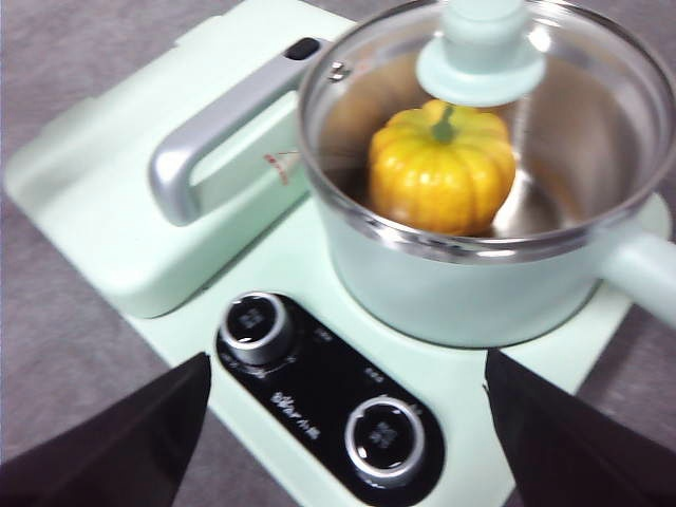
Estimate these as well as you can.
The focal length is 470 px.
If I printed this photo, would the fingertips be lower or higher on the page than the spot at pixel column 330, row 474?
higher

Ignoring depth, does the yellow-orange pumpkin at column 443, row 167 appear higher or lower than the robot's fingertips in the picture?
higher

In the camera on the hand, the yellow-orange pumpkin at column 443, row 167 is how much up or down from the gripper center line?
2.5cm up

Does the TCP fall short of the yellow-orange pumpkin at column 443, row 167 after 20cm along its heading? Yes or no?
no

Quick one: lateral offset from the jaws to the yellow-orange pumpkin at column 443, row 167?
4.8cm to the right

